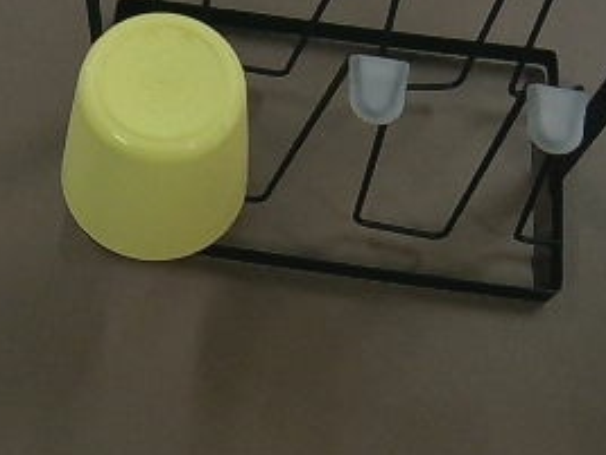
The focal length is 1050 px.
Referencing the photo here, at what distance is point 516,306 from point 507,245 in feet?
0.10

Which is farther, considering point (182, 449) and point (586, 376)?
point (586, 376)

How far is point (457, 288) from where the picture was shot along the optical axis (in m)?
0.51

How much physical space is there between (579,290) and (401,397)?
0.340ft

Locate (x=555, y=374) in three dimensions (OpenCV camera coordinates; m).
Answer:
(0.116, 0.068, 0.504)

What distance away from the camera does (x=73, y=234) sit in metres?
0.50

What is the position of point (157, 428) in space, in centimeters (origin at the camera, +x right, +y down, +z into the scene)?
(-6.6, 9.1, 47.1)

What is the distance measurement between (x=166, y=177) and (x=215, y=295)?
0.486ft

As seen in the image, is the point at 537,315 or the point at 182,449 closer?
the point at 182,449

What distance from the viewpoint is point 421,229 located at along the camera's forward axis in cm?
52.1

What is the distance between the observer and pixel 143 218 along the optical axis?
38.7cm

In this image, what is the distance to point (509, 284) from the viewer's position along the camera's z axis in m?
0.52

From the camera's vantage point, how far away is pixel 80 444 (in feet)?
1.52

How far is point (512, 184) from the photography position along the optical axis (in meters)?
0.54

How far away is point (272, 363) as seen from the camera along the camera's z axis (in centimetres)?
48.9

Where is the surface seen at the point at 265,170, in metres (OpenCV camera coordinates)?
(-0.019, -0.028, 0.524)

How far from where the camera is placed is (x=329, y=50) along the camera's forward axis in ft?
1.83

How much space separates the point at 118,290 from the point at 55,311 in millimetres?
31

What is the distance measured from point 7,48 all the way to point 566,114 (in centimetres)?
29.4

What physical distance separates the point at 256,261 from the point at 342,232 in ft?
0.15
